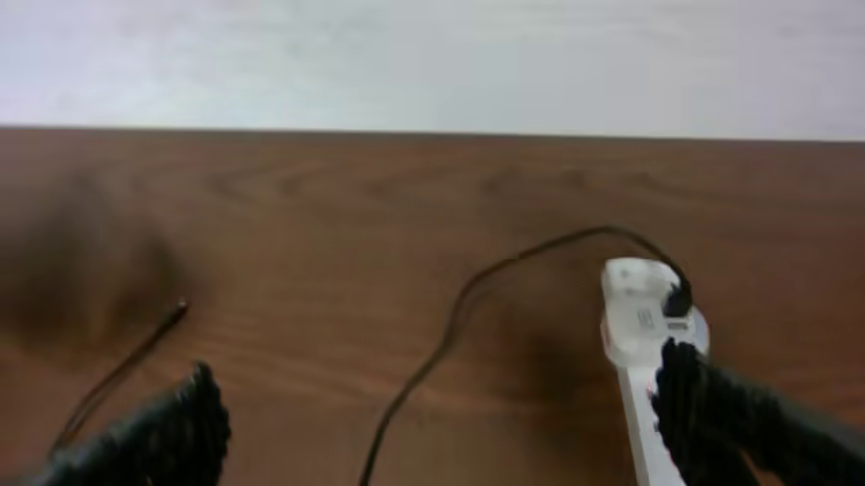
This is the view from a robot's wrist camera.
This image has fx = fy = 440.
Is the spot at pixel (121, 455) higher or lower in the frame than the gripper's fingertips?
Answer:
lower
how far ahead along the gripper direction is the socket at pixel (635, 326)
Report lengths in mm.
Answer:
192
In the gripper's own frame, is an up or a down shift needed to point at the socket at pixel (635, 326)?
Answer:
down
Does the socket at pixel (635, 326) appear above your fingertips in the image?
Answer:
yes
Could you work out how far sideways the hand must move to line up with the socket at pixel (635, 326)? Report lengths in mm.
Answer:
right by 150
